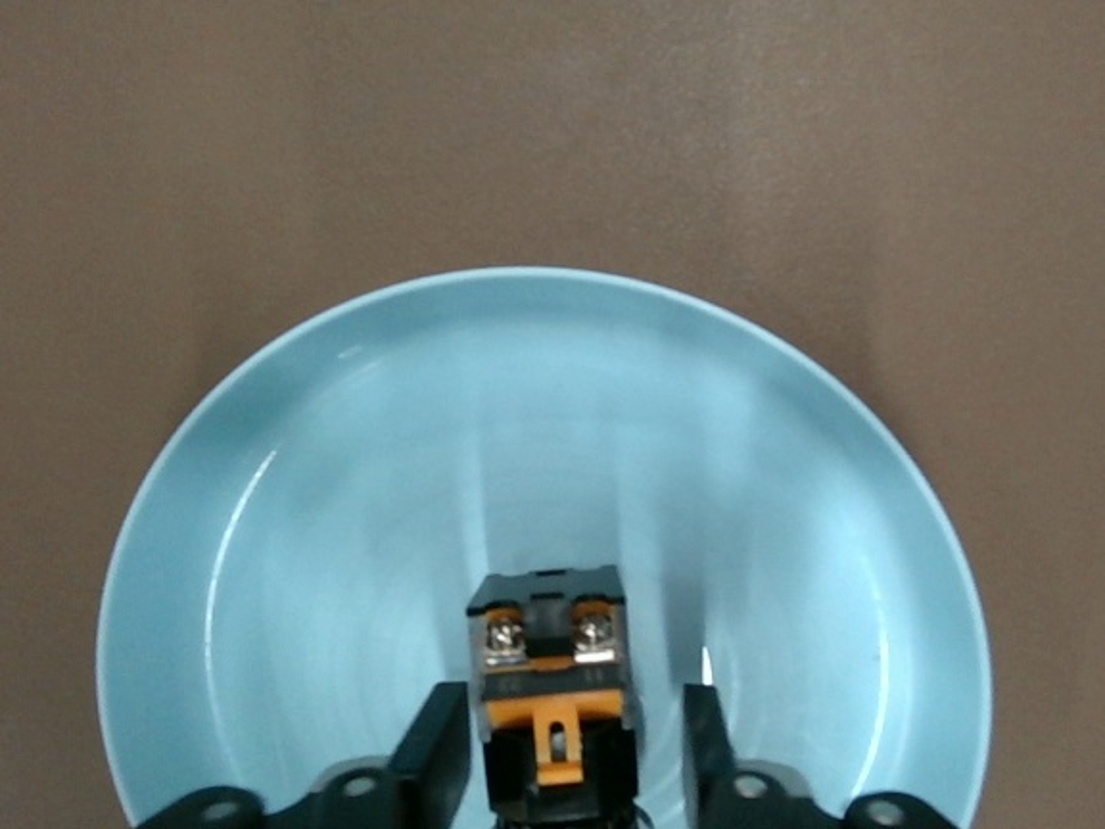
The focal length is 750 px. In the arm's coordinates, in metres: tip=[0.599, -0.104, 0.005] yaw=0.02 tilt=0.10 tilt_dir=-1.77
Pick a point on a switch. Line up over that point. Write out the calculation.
Switch: pixel (553, 693)
Where the gripper would land: (573, 749)
Offset right in the image: about -0.001 m
Offset up in the image: about 0.027 m
Image right, in the arm's axes = (cos(yaw), sin(yaw)) = (cos(0.02), sin(0.02)) = (1.000, 0.020)
Image up, in the arm's axes = (-sin(yaw), cos(yaw)) = (-0.020, 1.000)
Move = offset right * image right + offset up * image up = -0.001 * (1.000, 0.020) + 0.027 * (-0.020, 1.000) = (-0.002, 0.027) m
Goal = tip + move = (0.599, -0.104) + (-0.002, 0.027) = (0.597, -0.077) m
Distance to move = sqrt((-0.002)^2 + 0.027^2) = 0.027 m
Lined up before the move (within 0.02 m)? 0.027 >= 0.02, so no
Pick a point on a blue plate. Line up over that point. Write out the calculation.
Blue plate: pixel (386, 482)
Where the gripper would land: (573, 749)
Offset right in the image: about -0.040 m
Offset up in the image: about 0.059 m
Image right, in the arm's axes = (cos(yaw), sin(yaw)) = (cos(0.02), sin(0.02)) = (1.000, 0.020)
Image up, in the arm's axes = (-sin(yaw), cos(yaw)) = (-0.020, 1.000)
Move = offset right * image right + offset up * image up = -0.040 * (1.000, 0.020) + 0.059 * (-0.020, 1.000) = (-0.041, 0.058) m
Goal = tip + move = (0.599, -0.104) + (-0.041, 0.058) = (0.558, -0.046) m
Distance to move = sqrt((-0.041)^2 + 0.058^2) = 0.071 m
Lined up before the move (within 0.02 m)? 0.071 >= 0.02, so no
